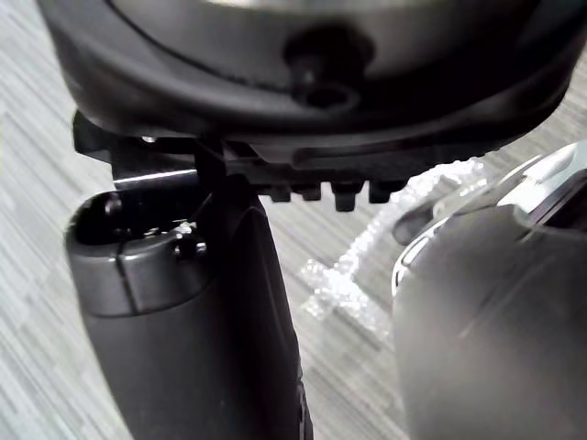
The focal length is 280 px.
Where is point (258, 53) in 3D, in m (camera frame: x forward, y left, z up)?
(0.055, 0.008, 0.034)

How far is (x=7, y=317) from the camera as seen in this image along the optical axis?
0.81 metres

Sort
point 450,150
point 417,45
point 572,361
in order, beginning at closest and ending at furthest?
point 417,45, point 450,150, point 572,361

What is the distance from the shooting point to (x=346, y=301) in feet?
1.99

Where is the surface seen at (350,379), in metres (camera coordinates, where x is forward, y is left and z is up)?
(0.603, -0.112, -0.339)

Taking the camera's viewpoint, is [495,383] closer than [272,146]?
No

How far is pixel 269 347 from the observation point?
0.235ft

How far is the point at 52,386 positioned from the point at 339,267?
890 mm

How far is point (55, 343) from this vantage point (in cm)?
77.1

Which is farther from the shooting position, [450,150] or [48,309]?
[48,309]

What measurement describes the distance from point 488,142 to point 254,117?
6.0 cm

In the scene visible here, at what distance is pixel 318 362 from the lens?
61.7 centimetres

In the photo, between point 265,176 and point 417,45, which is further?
point 265,176

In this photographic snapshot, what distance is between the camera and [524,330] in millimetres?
137

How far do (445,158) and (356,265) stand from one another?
0.54 metres

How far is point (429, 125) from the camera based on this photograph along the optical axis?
0.06m

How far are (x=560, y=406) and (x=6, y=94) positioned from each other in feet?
4.34

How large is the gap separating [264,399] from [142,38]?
8.5cm

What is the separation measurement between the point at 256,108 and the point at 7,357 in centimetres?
123.1

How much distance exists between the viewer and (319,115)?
6.2cm

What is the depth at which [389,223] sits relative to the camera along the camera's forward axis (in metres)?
0.59

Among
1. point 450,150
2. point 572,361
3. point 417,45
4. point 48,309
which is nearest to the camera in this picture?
point 417,45

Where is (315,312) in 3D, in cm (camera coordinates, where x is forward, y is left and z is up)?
(62.0, -3.8, -19.7)
